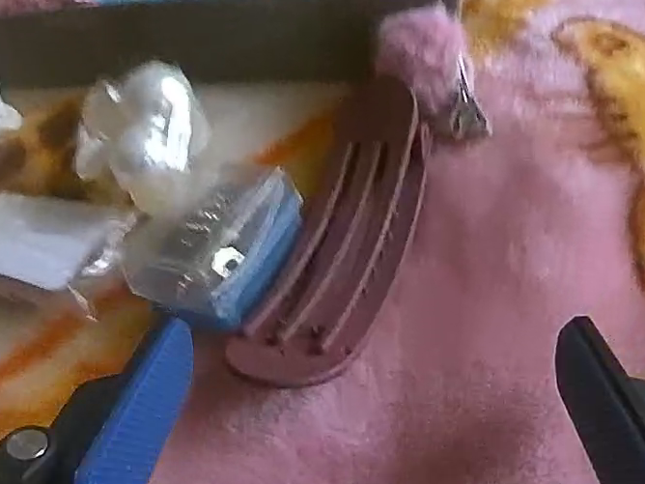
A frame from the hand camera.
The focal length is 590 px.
1. right or left: where does the mauve comb clip at [312, 325] have to go to get to the pink pompom clip at [425, 45]? Format: JSON
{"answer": "right"}
2. Hey, quick question: would the mauve comb clip at [312, 325] be narrow enough for the gripper if the fingers open to 1cm? Format: JSON
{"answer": false}
3. In this photo, would you say the pink pompom clip at [425, 45] is down or up from the mauve comb clip at [312, 325]? Format: JSON
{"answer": "up"}
